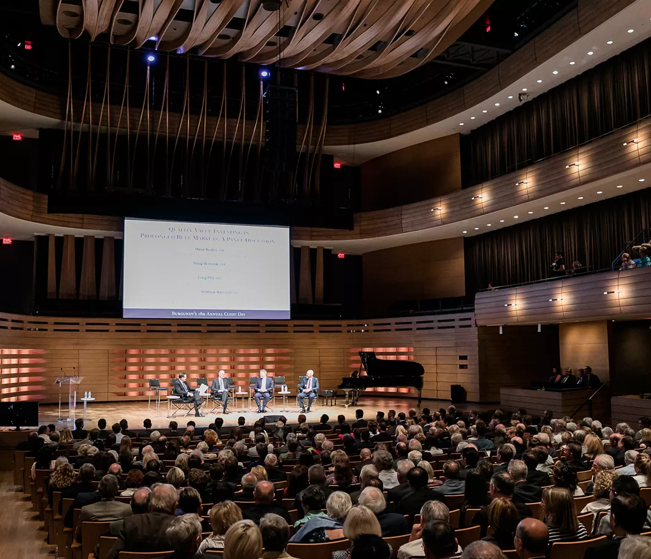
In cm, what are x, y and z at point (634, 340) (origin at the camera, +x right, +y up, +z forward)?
(860, -169, 1744)

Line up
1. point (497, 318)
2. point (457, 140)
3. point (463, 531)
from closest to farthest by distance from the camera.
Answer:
point (463, 531) → point (497, 318) → point (457, 140)

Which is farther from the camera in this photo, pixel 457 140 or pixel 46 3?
pixel 457 140

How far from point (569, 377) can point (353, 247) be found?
10093 millimetres

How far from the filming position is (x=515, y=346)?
65.1 ft

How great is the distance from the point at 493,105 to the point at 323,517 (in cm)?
1708

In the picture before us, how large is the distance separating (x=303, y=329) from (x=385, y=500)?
17.3 metres

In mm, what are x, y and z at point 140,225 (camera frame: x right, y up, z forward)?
(-5518, 1601, 18641)

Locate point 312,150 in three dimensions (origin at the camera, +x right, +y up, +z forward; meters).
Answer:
(-0.44, 4.56, 22.08)

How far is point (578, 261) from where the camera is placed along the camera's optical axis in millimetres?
17812

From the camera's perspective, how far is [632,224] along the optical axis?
16.4 m

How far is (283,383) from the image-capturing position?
1814 centimetres

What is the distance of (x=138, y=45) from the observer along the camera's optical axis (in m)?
14.5

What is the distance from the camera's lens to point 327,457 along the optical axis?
677cm

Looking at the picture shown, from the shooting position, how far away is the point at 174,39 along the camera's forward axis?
47.2ft

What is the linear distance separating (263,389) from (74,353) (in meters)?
6.75

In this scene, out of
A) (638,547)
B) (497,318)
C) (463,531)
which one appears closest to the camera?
(638,547)

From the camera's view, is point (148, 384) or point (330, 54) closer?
point (330, 54)

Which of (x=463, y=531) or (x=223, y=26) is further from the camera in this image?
(x=223, y=26)

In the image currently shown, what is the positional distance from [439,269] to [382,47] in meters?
10.0

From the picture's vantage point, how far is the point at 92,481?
6.22m

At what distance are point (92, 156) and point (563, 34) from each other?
46.6ft

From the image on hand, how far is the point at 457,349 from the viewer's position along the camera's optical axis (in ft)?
64.9
